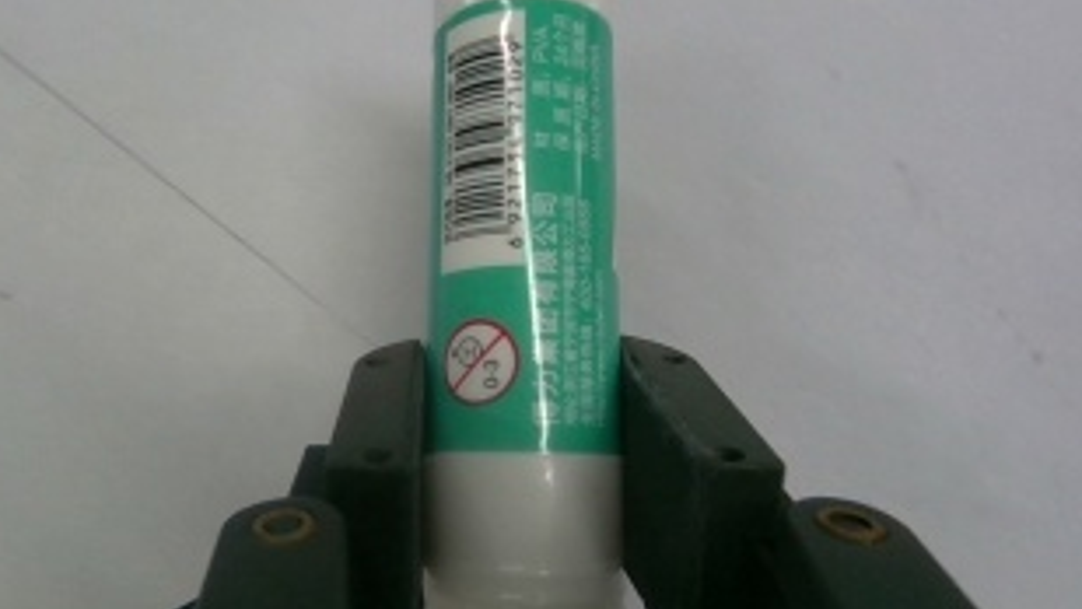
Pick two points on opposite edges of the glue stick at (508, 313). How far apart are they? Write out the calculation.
Actual size ≈ 1.9 cm
Endpoints: (432, 313), (614, 313)
Size in pixels = 614 - 432 = 182 px
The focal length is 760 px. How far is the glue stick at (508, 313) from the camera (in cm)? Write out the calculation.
Depth = focal length · actual size / size in pixels = 760 · 1.9 / 182 = 7.9 cm
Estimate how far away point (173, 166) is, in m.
0.15
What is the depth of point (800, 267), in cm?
13.9
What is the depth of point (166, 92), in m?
0.16
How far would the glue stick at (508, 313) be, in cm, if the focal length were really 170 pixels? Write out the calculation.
Depth = focal length · actual size / size in pixels = 170 · 1.9 / 182 = 1.8 cm
